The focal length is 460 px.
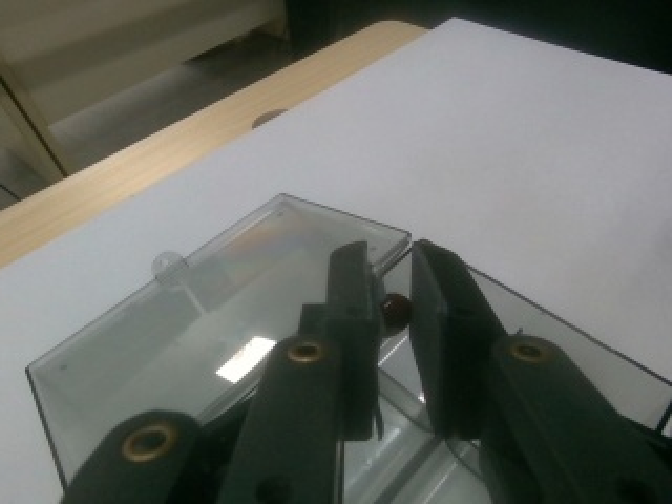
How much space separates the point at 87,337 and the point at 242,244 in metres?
0.104

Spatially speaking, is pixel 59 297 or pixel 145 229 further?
pixel 145 229

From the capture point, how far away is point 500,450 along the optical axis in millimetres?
69

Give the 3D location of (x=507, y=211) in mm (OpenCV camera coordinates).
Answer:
(113, -27, 299)

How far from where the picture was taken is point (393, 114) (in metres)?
0.388

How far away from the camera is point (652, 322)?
0.767 ft

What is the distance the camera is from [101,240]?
0.314 meters

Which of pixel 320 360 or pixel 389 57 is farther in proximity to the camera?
pixel 389 57

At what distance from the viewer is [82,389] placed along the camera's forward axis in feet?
0.785

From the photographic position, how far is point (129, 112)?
1.514m

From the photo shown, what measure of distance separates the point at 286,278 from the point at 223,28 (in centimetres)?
149.8

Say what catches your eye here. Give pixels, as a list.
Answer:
- small dark bead [393,309]

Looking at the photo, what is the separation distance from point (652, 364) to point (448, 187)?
0.529 ft

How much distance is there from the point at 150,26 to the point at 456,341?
61.13 inches

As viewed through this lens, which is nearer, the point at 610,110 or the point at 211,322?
the point at 211,322

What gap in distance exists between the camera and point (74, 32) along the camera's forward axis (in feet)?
3.994

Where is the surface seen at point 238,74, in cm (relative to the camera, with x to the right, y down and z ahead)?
(-34.7, -63.1, 162.5)

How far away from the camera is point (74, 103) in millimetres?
1299
